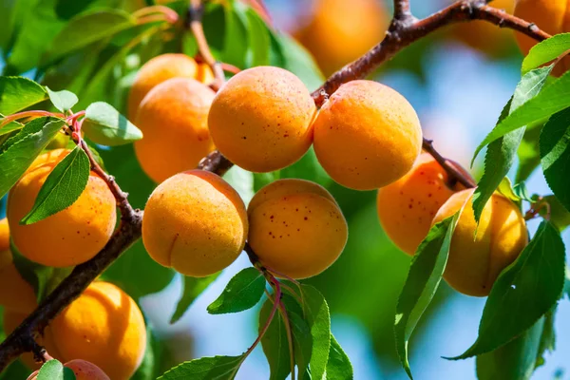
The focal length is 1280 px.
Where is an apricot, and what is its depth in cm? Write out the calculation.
Pixel: (62, 225)
Edges: (8, 197), (108, 237)
Apparent span = √((108 - 8)² + (237 - 197)²) = 108 px
Real span ≈ 4.7 cm
Distance from the camera = focal length · real span / apparent span = 1280 · 4.7 / 108 = 55.7 cm
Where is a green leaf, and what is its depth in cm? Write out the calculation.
Pixel: (423, 282)
Edges: (400, 360), (461, 210)
Apparent span = √((461 - 400)² + (360 - 210)²) = 162 px
Real span ≈ 6.7 cm
Distance from the camera = focal length · real span / apparent span = 1280 · 6.7 / 162 = 52.9 cm
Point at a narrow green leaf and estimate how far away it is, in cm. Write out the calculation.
Pixel: (505, 142)
Edges: (475, 218), (538, 68)
Apparent span = √((538 - 475)² + (218 - 68)²) = 163 px
Real span ≈ 6.5 cm
Distance from the camera = focal length · real span / apparent span = 1280 · 6.5 / 163 = 51.0 cm
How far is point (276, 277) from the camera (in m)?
0.551
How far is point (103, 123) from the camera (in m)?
0.549
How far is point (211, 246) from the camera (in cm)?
51.3
